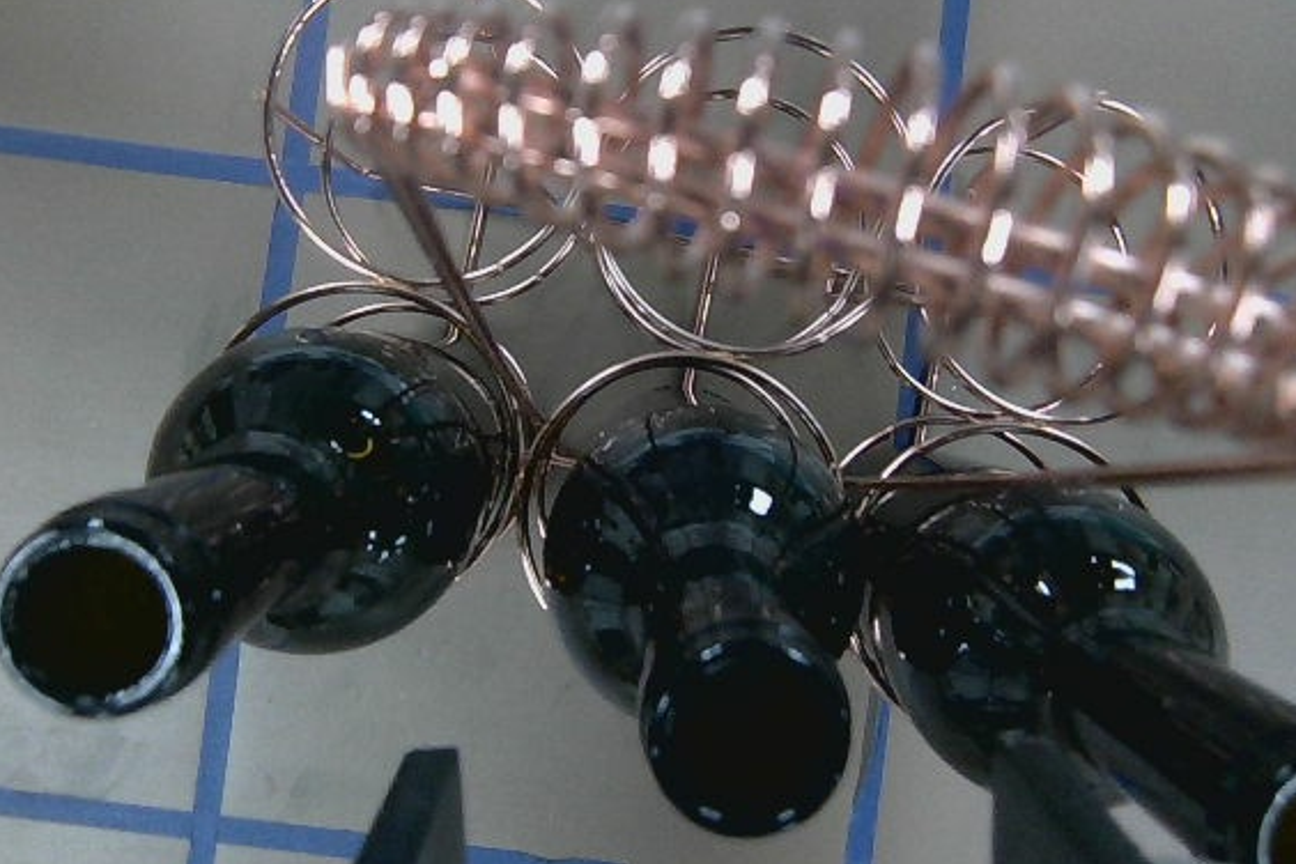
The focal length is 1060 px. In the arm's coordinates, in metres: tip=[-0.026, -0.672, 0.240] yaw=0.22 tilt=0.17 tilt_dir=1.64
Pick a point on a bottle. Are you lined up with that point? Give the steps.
Bottle: pixel (329, 469)
Where the gripper would land: (724, 783)
Offset right in the picture ≈ -0.070 m
Offset up in the picture ≈ 0.047 m
Picture right, in the arm's axes = (cos(yaw), sin(yaw)) = (cos(0.22), sin(0.22)) = (0.976, 0.218)
Picture up, in the arm's axes = (-sin(yaw), cos(yaw)) = (-0.218, 0.976)
Move = offset right · picture right + offset up · picture up = -0.070 · (0.976, 0.218) + 0.047 · (-0.218, 0.976) = (-0.079, 0.031) m
Target = tip + move = (-0.026, -0.672) + (-0.079, 0.031) = (-0.105, -0.641) m
Length of the move = √((-0.079)² + 0.031²) = 0.085 m
Lined up (within 0.02 m)? 0.085 ≥ 0.02, so no
